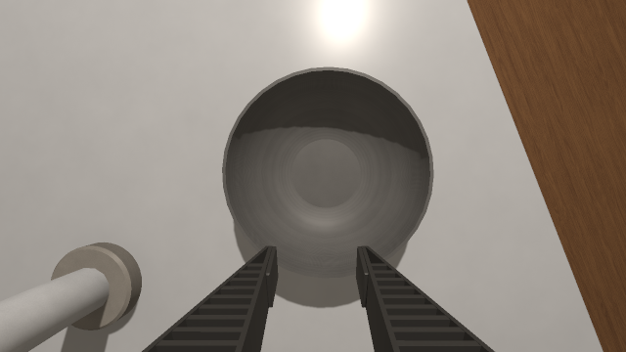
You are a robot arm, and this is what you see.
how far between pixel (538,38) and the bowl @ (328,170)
About 50.4 inches.
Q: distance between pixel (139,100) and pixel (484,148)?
Estimated: 15.2 inches.
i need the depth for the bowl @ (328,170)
It's roughly 11.7 inches from the lens.
